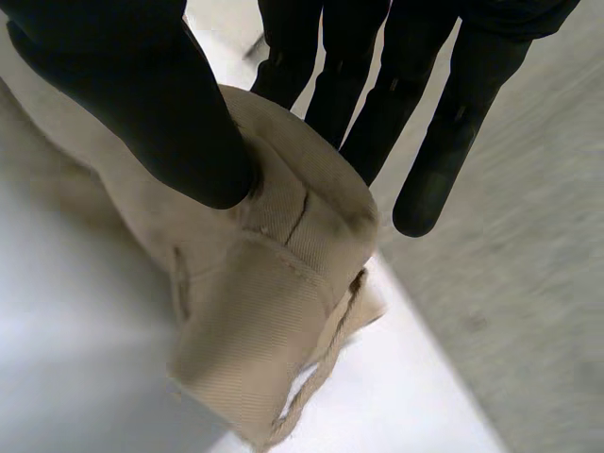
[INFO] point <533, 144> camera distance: 532 mm
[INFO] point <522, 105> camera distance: 543 mm
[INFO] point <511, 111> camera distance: 553 mm
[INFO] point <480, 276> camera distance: 574 mm
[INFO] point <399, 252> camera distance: 656 mm
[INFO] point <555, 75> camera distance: 518 mm
